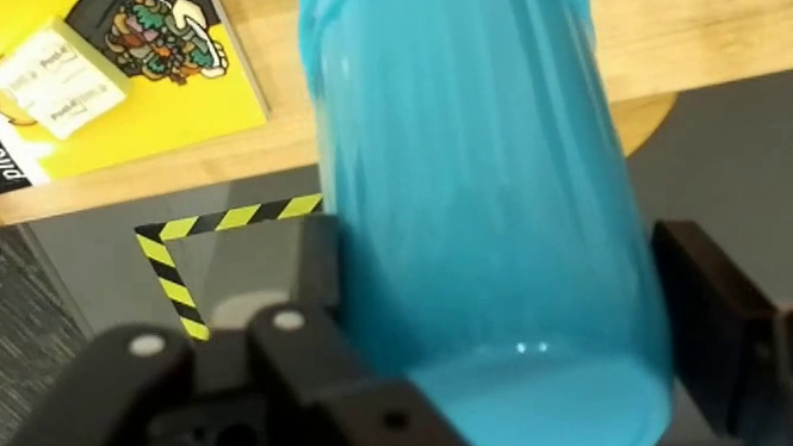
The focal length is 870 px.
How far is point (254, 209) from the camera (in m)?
1.928
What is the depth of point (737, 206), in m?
1.703
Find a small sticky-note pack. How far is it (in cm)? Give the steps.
Pixel: (63, 82)
Opposite edges: (18, 45), (100, 115)
Size in pixels = √((100 - 18)² + (115 - 45)²) = 108 px
Actual size ≈ 5.2 cm
Depth = focal length × actual size / size in pixels = 870 × 5.2 / 108 = 41.9 cm
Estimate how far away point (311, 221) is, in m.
0.155
